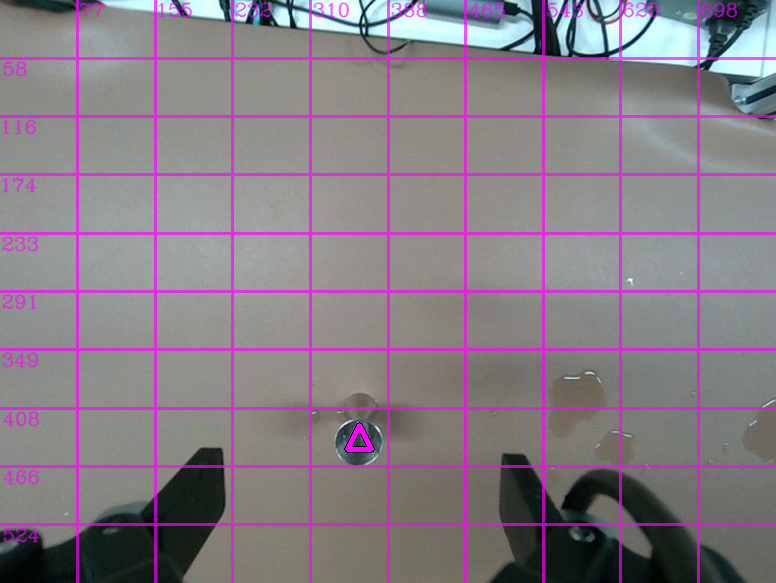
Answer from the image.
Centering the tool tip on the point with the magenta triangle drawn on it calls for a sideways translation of two centimetres left.
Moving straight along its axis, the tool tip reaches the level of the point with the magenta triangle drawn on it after thirty-one centimetres.
